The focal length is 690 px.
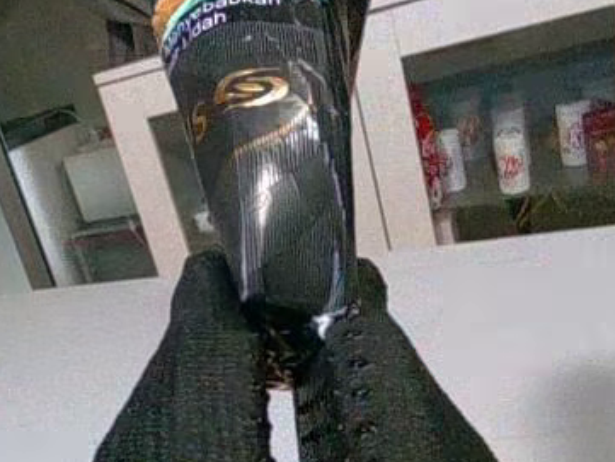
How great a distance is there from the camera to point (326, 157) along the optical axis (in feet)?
0.335

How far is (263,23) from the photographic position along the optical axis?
0.382 feet

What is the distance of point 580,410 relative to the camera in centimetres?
33.2

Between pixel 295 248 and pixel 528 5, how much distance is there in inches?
32.39

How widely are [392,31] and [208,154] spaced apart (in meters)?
0.805

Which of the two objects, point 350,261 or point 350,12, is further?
point 350,12

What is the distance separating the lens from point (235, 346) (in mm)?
77

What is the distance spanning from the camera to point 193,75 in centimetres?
11.6

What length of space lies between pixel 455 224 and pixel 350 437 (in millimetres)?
932

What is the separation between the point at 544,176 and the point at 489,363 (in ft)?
2.041

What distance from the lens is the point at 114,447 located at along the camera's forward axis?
0.066m

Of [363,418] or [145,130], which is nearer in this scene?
[363,418]

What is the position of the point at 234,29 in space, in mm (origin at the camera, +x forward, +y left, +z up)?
(116, 13, 34)

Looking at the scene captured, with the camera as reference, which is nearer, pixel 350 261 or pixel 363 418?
pixel 363 418

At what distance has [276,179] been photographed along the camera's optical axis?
98 millimetres

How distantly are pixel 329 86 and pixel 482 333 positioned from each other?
12.89 inches

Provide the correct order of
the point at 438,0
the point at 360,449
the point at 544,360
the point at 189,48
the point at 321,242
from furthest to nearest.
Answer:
the point at 438,0 → the point at 544,360 → the point at 189,48 → the point at 321,242 → the point at 360,449

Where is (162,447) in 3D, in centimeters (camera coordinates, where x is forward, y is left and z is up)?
(6.3, 1.4, -2.0)

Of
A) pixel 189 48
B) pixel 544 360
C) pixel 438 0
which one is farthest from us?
pixel 438 0

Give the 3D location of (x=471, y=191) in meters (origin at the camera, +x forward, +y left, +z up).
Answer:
(0.970, -0.220, 0.053)

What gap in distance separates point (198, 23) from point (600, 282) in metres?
0.383

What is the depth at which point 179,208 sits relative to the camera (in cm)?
101.0

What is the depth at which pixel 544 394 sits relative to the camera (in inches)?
13.73
